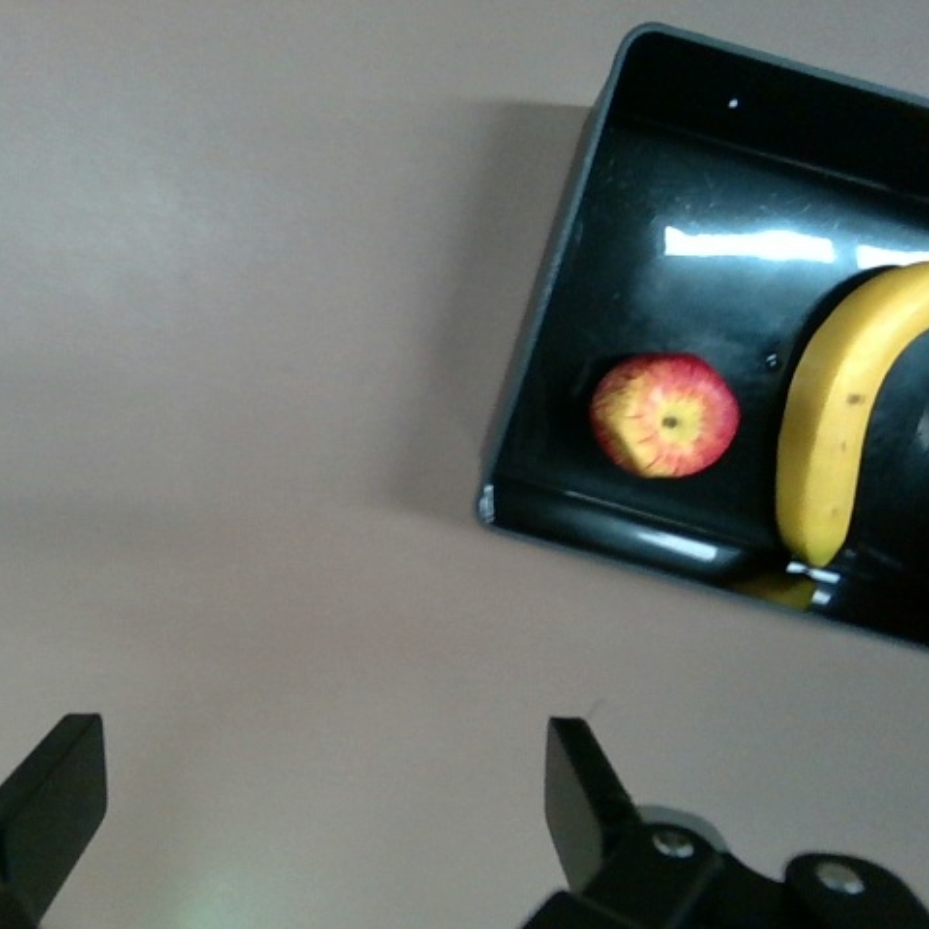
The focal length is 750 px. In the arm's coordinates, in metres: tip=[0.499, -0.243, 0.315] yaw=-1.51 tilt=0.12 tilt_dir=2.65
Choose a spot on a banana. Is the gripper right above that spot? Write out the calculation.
Banana: at (850, 357)
Spot straight below the gripper: (389, 473)
Error right in the image ≈ 0.256 m
Error up in the image ≈ 0.073 m
Image right, in the arm's axes = (cos(yaw), sin(yaw)) = (cos(-1.51), sin(-1.51)) = (0.061, -0.998)
Image up, in the arm's axes = (-sin(yaw), cos(yaw)) = (0.998, 0.061)
Move = error right × image right + error up × image up = 0.256 × (0.061, -0.998) + 0.073 × (0.998, 0.061) = (0.088, -0.251) m
Goal = tip + move = (0.499, -0.243) + (0.088, -0.251) = (0.587, -0.494) m
Distance to move = √(0.088² + (-0.251)²) = 0.266 m
Lined up (within 0.02 m)? 0.266 ≥ 0.02, so no
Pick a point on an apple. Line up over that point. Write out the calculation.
Apple: at (664, 411)
Spot straight below the gripper: (389, 473)
Error right in the image ≈ 0.149 m
Error up in the image ≈ 0.046 m
Image right, in the arm's axes = (cos(yaw), sin(yaw)) = (cos(-1.51), sin(-1.51)) = (0.061, -0.998)
Image up, in the arm's axes = (-sin(yaw), cos(yaw)) = (0.998, 0.061)
Move = error right × image right + error up × image up = 0.149 × (0.061, -0.998) + 0.046 × (0.998, 0.061) = (0.055, -0.146) m
Goal = tip + move = (0.499, -0.243) + (0.055, -0.146) = (0.554, -0.389) m
Distance to move = √(0.055² + (-0.146)²) = 0.156 m
Lined up to begin with (within 0.02 m)? 0.156 ≥ 0.02, so no
